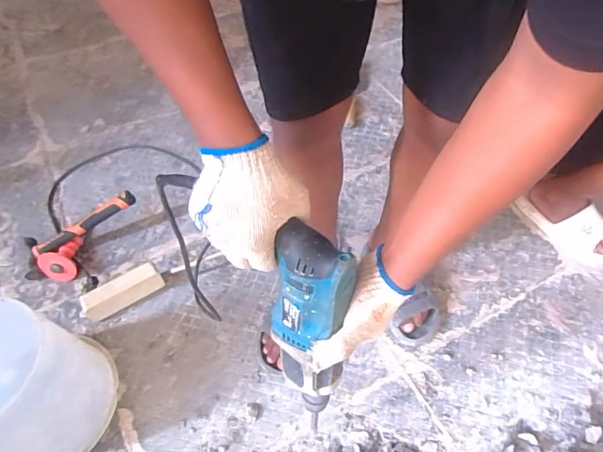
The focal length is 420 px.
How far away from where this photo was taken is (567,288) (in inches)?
36.03

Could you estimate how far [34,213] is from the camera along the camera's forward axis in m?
1.113

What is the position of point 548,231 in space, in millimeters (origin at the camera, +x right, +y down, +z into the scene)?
(603, 15, 983)

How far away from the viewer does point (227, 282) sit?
3.180 feet

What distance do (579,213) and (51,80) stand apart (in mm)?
1672

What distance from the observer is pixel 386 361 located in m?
0.831

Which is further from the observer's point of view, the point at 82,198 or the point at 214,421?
the point at 82,198

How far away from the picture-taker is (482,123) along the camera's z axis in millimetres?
343

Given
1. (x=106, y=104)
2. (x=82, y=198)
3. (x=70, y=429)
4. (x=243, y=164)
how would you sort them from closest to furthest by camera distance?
(x=243, y=164), (x=70, y=429), (x=82, y=198), (x=106, y=104)

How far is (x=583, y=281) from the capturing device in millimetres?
924

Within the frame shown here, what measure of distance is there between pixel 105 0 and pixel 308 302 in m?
0.319

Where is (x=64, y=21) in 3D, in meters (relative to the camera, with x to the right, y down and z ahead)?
(-0.915, -0.795, 1.729)

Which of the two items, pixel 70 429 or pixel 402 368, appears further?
pixel 402 368

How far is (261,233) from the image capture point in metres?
0.405

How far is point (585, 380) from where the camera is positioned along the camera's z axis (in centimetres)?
78.7

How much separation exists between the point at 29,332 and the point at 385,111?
1078 millimetres

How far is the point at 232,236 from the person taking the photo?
1.330 ft

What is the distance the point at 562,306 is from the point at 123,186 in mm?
1127

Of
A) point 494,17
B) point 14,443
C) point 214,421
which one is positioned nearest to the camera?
point 494,17

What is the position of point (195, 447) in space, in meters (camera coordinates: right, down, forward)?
(-0.185, 0.395, 0.756)

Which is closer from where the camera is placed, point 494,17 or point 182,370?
point 494,17

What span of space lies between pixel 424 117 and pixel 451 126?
0.149ft

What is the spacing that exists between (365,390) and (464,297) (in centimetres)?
30.8
